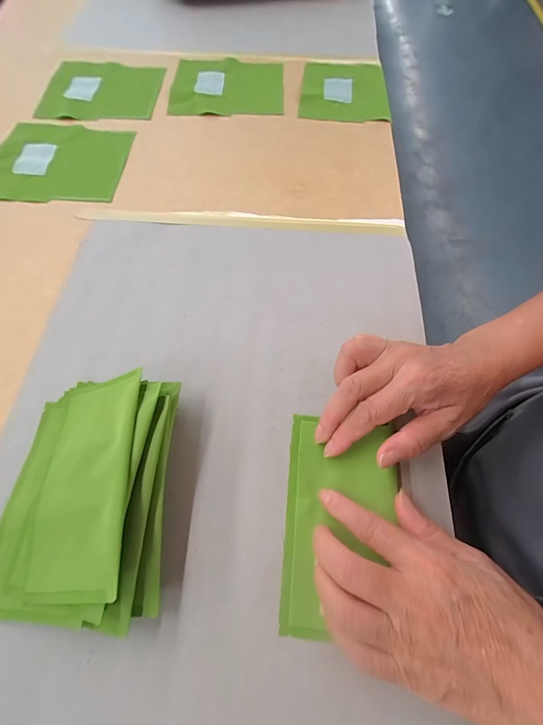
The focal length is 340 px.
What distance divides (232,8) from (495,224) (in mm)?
1306

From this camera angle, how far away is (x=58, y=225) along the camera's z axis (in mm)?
388

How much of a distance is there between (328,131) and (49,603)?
22.50 inches

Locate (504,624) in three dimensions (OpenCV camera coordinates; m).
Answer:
(0.124, 0.139, 0.184)

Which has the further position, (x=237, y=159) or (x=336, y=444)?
(x=237, y=159)

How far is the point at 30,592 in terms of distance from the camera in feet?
0.734

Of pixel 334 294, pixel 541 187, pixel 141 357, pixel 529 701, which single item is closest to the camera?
pixel 529 701

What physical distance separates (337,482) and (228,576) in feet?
0.343

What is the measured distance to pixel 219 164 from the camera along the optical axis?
43.6 centimetres

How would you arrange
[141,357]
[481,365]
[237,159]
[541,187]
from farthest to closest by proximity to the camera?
[541,187]
[237,159]
[141,357]
[481,365]

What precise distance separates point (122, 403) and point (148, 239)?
0.214 meters

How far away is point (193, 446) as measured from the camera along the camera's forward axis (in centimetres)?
28.4

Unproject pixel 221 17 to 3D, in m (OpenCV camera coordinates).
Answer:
(-0.093, -0.647, 0.648)

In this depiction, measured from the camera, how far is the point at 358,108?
493 mm

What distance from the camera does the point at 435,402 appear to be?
252 millimetres

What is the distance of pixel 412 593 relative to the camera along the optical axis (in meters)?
0.196

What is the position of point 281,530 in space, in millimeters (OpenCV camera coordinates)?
(7, 126, 258)

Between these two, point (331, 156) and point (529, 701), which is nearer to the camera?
point (529, 701)

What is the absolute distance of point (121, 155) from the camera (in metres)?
0.444

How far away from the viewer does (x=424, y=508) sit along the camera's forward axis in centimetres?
26.6

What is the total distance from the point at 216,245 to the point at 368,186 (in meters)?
0.205

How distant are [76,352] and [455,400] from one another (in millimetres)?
326

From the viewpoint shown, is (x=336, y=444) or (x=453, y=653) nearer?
(x=453, y=653)
